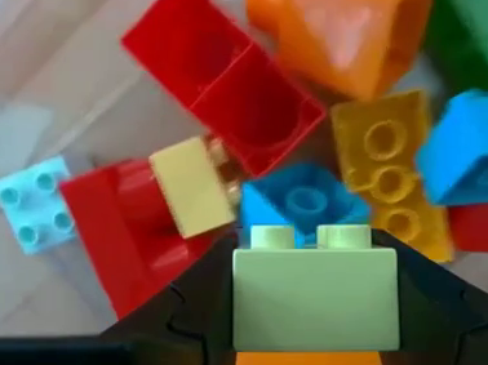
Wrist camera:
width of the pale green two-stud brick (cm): 1.9
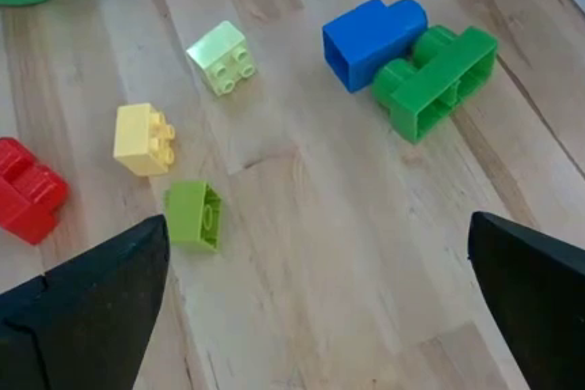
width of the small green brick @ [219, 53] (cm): 3.3
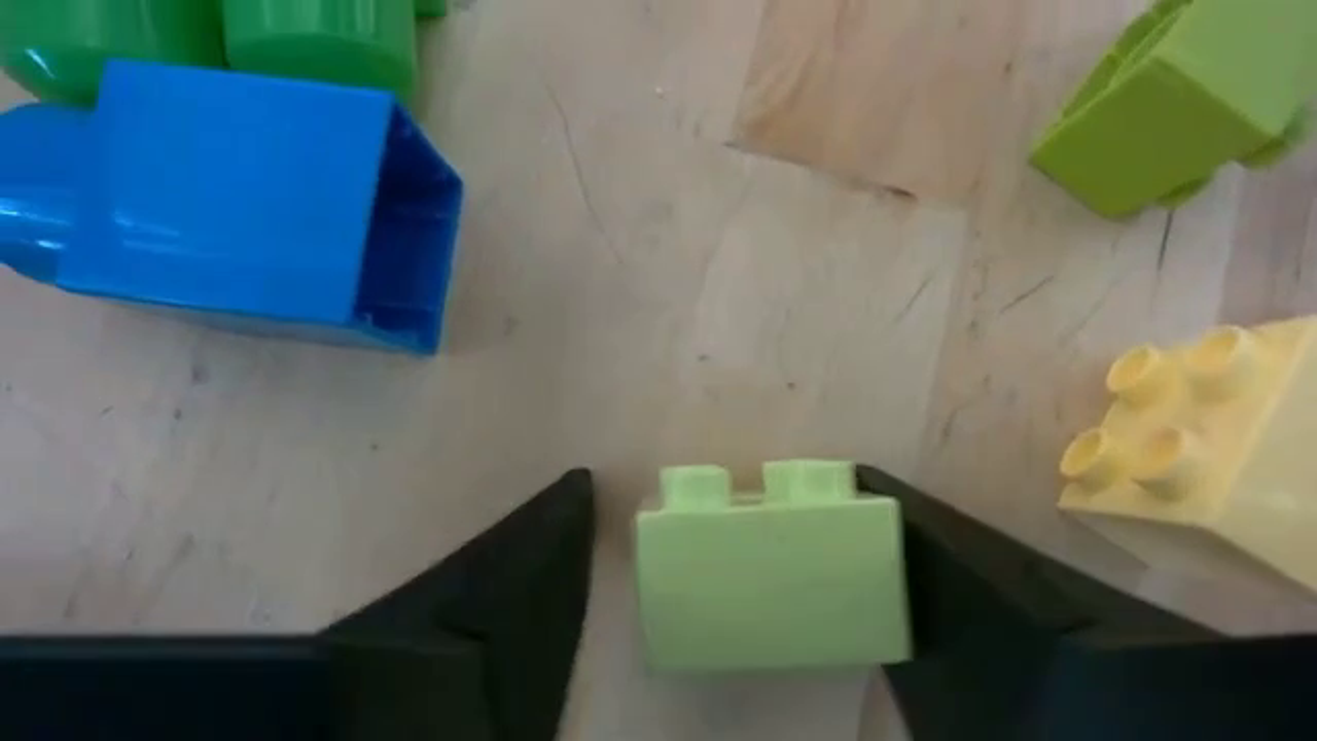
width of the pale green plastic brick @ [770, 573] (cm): 3.1
